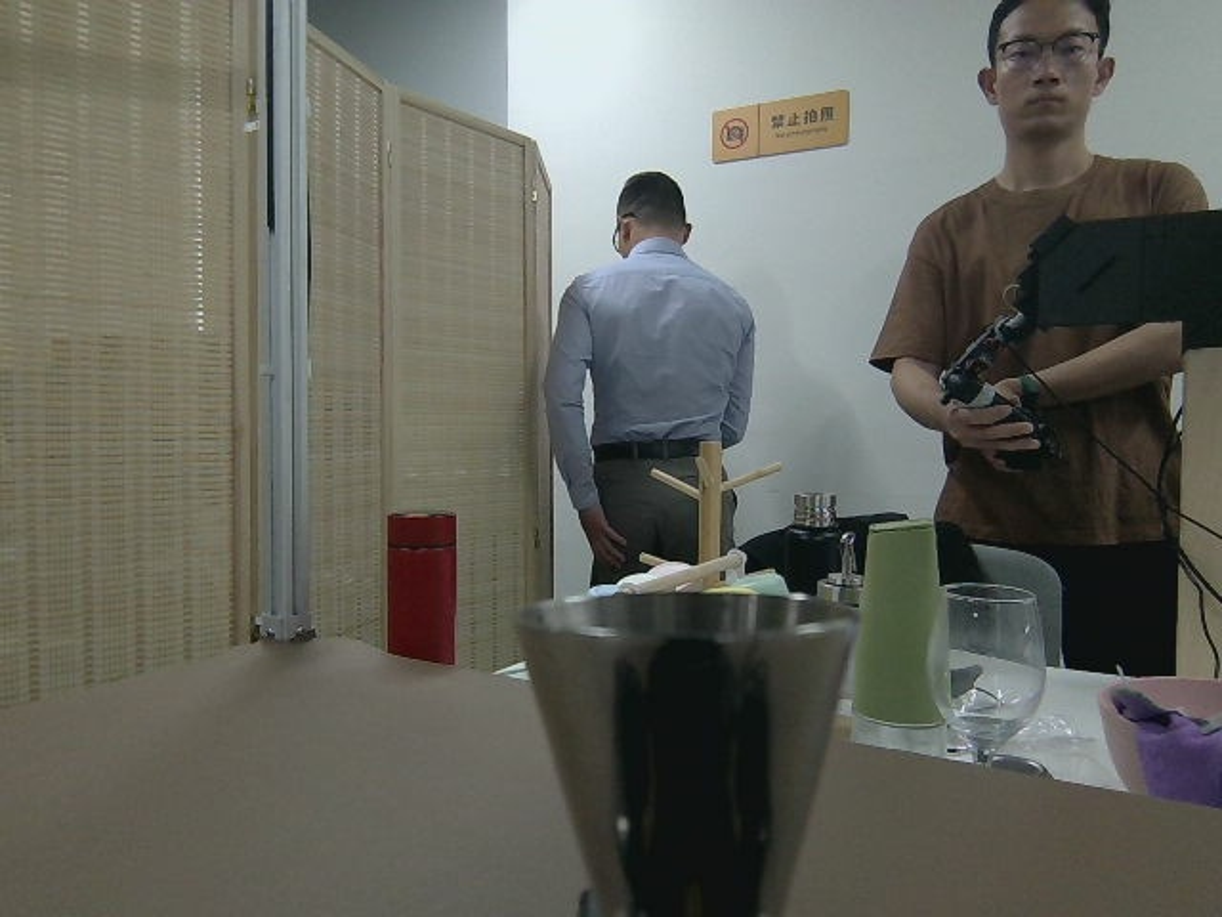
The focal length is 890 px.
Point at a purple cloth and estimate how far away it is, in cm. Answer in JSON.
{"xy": [1177, 746], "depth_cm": 58.7}
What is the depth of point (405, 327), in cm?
170.9
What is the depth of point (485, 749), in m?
0.56
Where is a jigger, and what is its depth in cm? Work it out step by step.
Location: (690, 705)
Edge pixels: (552, 754), (823, 754)
Apparent size = 823 - 552 = 271 px
True size: about 4.6 cm
Depth = focal length * true size / apparent size = 890 * 4.6 / 271 = 15.1 cm
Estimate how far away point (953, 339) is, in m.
1.52
